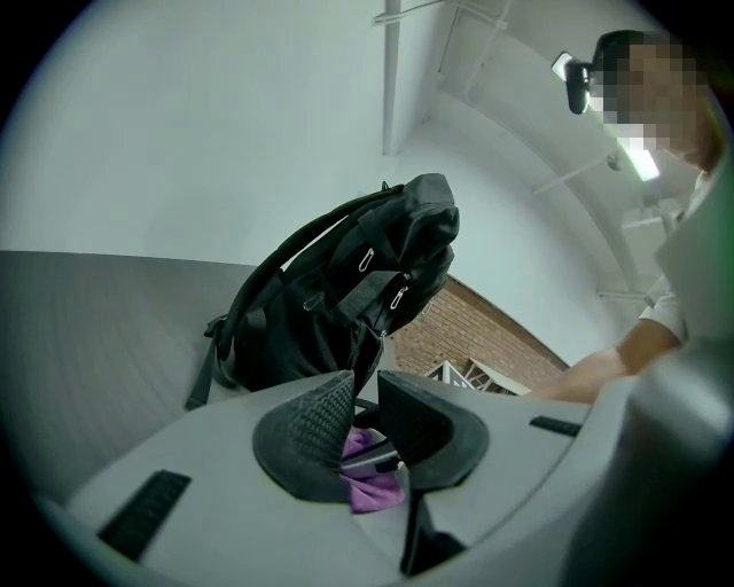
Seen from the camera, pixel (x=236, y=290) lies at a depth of 46cm.
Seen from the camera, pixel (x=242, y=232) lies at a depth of 59cm.
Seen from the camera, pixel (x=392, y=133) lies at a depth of 121cm.
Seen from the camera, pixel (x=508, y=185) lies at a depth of 157cm.
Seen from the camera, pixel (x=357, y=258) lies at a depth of 22cm.
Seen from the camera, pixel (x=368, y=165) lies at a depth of 135cm.
